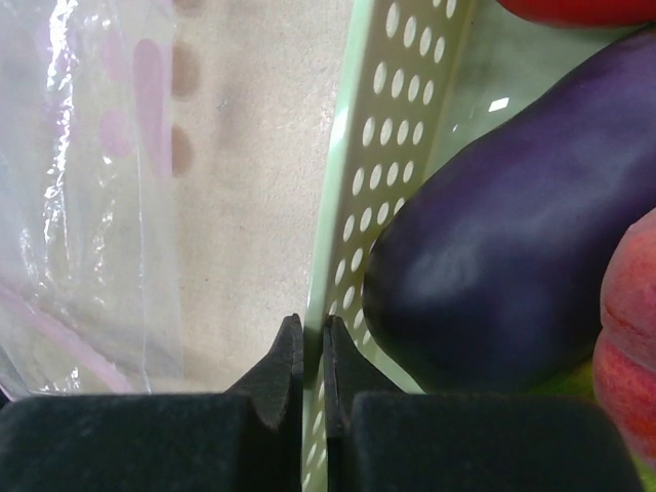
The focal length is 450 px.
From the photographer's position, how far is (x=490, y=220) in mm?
120

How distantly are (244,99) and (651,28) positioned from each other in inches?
6.23

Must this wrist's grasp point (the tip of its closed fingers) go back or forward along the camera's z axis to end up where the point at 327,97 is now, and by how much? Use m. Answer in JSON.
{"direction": "forward", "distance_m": 0.051}

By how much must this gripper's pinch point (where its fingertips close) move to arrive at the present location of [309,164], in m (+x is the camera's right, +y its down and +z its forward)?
(-0.005, -0.066, 0.062)

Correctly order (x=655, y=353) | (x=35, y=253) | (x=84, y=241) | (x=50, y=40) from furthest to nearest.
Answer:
(x=35, y=253), (x=84, y=241), (x=50, y=40), (x=655, y=353)

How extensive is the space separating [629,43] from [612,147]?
0.031 meters

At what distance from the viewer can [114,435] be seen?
3.2 centimetres

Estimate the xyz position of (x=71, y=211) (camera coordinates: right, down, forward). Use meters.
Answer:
(-0.163, -0.022, 0.278)

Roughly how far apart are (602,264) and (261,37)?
16.7cm

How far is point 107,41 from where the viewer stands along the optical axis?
0.235m

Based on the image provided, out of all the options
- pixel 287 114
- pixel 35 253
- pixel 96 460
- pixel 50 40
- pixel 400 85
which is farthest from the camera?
pixel 35 253

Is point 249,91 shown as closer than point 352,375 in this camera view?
No

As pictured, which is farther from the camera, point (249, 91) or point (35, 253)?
point (35, 253)

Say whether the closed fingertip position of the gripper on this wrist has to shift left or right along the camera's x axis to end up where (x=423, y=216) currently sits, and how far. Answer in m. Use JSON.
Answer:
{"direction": "right", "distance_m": 0.032}

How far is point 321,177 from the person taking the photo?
0.686 ft

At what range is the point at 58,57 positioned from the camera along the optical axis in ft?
0.821

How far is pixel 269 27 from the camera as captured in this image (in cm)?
20.0

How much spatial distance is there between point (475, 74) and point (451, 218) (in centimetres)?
7.8

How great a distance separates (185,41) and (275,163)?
7.5 cm

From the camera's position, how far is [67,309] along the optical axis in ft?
0.993

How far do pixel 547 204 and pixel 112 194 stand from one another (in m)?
0.236

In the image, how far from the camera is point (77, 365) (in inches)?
12.38

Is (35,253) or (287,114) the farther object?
(35,253)

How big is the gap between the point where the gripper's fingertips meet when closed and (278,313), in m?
0.092

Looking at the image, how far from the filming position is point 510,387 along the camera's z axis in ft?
0.417

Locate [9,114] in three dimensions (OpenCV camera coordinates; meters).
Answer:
(-0.201, -0.083, 0.276)

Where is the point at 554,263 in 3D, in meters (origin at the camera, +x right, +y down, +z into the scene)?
(0.058, 0.005, 0.116)
